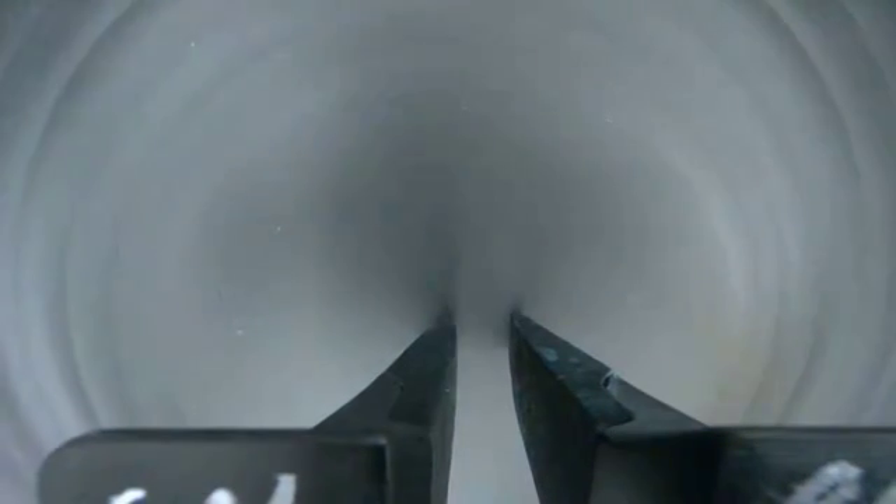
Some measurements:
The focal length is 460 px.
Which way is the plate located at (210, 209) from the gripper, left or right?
left

